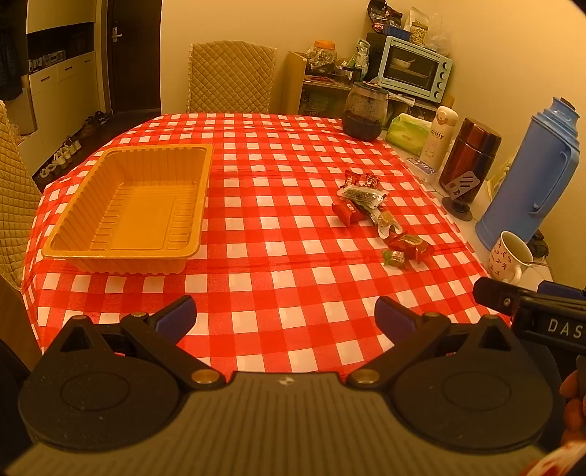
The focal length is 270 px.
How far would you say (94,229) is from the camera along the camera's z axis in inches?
13.81

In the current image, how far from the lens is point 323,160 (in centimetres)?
61.2

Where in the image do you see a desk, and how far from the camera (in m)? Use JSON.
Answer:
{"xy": [279, 234], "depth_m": 0.409}

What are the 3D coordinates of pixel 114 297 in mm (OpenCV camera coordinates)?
(-213, 83, 286)

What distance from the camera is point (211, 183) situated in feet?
1.588

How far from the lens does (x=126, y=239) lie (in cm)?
35.8

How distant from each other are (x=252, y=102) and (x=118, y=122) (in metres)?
2.181

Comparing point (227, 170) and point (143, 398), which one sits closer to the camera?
point (143, 398)

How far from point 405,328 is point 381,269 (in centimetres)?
29.2

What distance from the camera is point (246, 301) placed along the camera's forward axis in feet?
1.039

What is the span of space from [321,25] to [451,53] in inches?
30.88

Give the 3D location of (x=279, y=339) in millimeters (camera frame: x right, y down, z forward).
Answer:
(-6, 120, 285)

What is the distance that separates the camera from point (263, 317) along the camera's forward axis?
303 mm

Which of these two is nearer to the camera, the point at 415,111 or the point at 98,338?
the point at 98,338

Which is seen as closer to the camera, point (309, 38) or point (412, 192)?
point (412, 192)

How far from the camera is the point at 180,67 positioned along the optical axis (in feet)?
4.178

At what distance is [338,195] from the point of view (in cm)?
49.2

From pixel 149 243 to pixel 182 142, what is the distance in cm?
33.6
